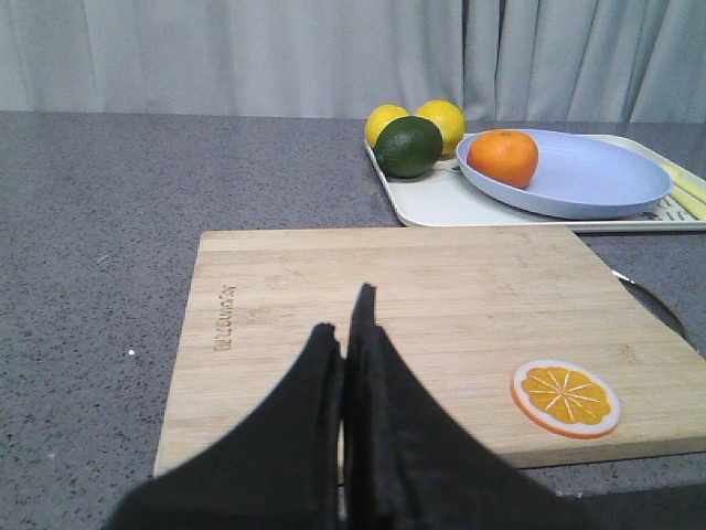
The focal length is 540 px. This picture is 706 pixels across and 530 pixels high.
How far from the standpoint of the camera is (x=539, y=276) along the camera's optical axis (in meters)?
0.42

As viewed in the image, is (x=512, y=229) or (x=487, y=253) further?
(x=512, y=229)

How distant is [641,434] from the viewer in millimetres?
292

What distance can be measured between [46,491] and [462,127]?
0.55 meters

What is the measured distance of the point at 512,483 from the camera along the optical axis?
6.5cm

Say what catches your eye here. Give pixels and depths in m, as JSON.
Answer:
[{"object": "wooden cutting board", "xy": [442, 299], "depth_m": 0.389}, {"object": "plate", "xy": [584, 176], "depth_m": 0.660}, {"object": "tray", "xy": [442, 204], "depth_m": 0.566}]

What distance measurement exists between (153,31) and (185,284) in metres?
0.46

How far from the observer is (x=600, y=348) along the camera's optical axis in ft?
1.16

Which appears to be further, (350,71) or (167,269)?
(350,71)

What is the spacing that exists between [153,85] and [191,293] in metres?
0.49

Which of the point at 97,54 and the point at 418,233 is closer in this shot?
the point at 418,233

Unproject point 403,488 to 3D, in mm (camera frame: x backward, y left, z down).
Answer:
(-65, -6, 29)

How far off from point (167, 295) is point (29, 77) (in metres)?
0.52

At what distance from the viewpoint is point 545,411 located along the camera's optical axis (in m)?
0.30

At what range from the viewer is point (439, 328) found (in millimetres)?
359

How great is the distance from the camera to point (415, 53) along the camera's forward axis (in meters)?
0.79

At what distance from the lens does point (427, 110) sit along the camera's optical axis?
2.185 feet

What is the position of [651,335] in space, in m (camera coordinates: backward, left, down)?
(-0.368, -0.201, 0.064)
